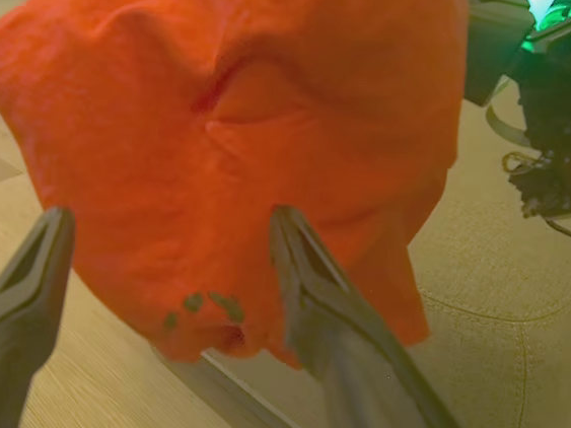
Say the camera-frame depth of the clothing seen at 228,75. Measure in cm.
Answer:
It's about 12.0 cm away.
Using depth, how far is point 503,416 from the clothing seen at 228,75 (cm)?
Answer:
That's roughly 41.6 cm.
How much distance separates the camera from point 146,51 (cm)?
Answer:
It's roughly 11.9 cm from the lens.
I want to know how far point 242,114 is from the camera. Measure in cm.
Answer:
Close to 12.2 cm.
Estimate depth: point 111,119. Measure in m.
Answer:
It's about 0.122 m away.
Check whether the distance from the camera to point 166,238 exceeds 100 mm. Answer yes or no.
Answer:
yes
